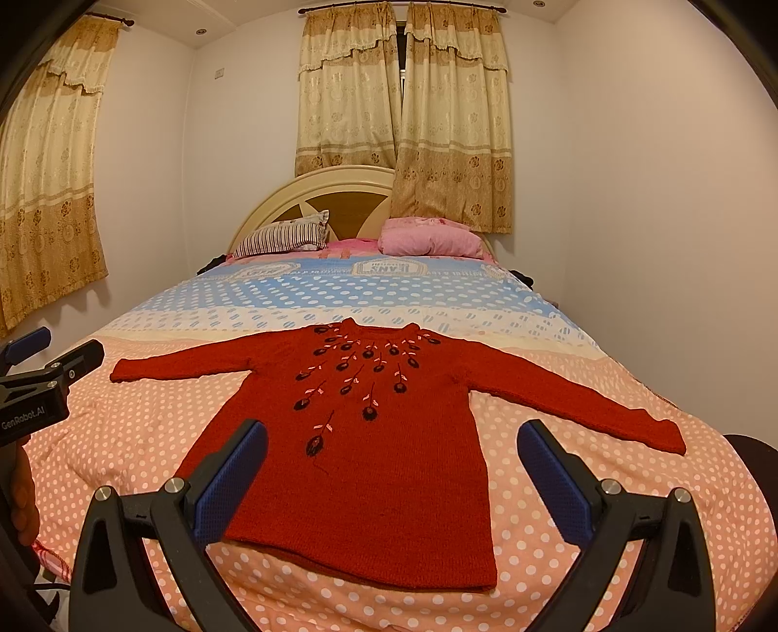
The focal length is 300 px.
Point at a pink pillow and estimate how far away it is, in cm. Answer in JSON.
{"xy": [433, 240], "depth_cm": 147.9}
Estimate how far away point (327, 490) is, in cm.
27.1
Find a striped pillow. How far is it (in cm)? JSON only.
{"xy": [306, 233], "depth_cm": 170.6}
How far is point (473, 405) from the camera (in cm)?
40.4
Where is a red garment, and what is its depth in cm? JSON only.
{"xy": [371, 483], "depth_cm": 28.1}
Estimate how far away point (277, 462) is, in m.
0.302
